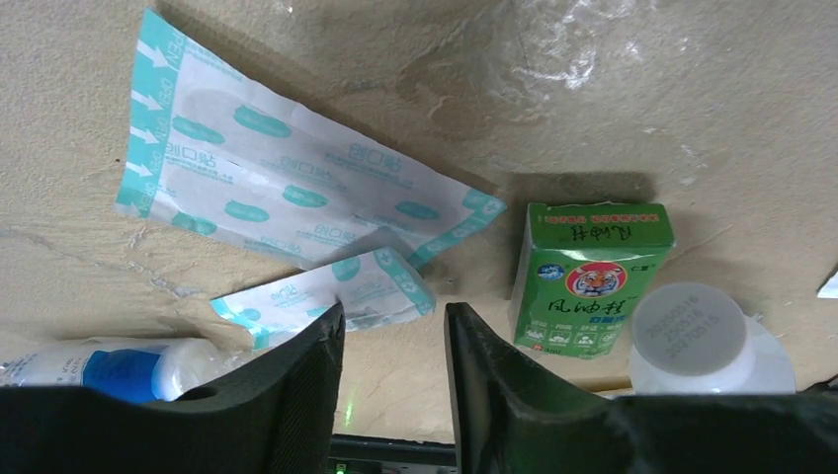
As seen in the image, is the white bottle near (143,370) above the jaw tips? No.
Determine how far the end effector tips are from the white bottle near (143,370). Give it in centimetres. 11.4cm.
